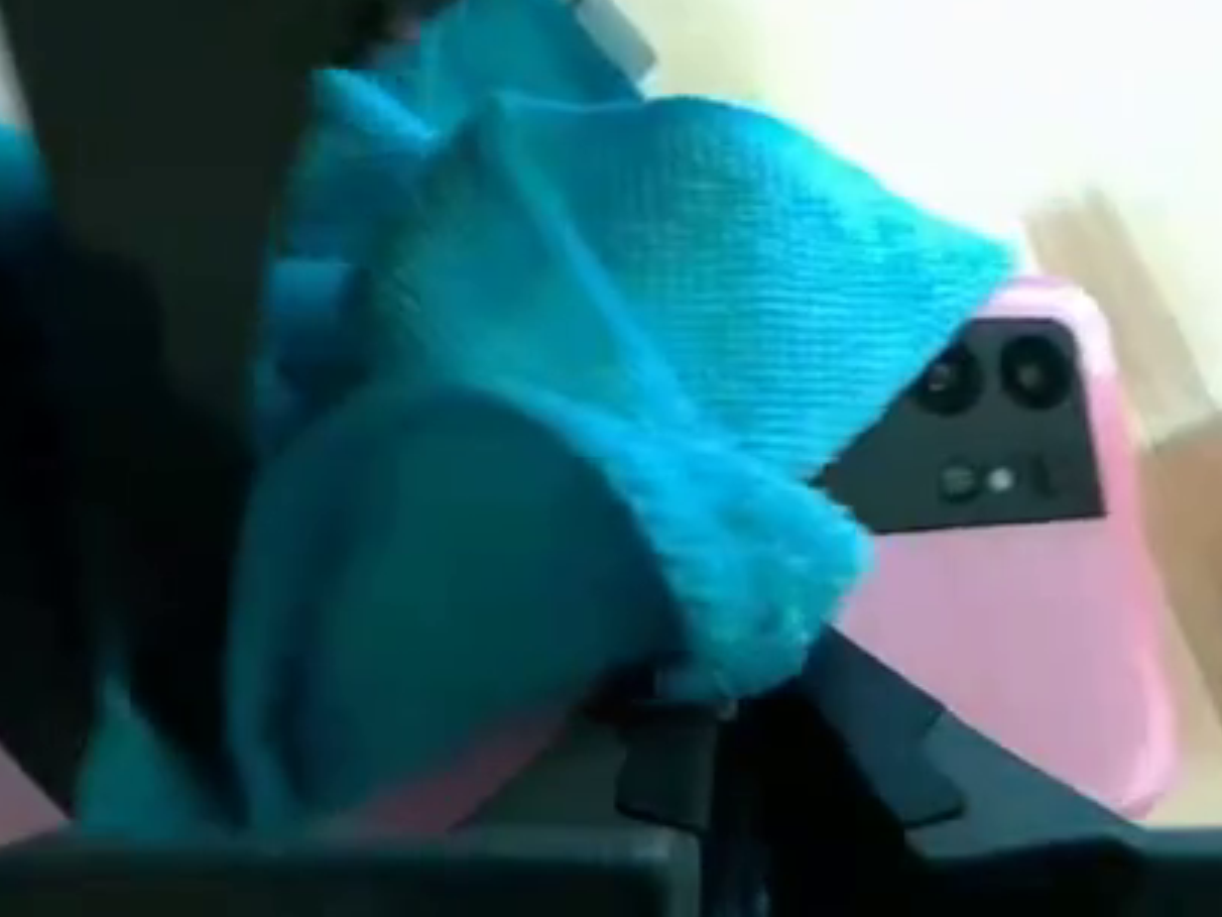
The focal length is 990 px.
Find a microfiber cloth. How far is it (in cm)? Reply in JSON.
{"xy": [612, 301], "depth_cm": 9.6}
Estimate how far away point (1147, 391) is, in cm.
17.9
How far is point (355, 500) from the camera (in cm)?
9.4
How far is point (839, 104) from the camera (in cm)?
17.8
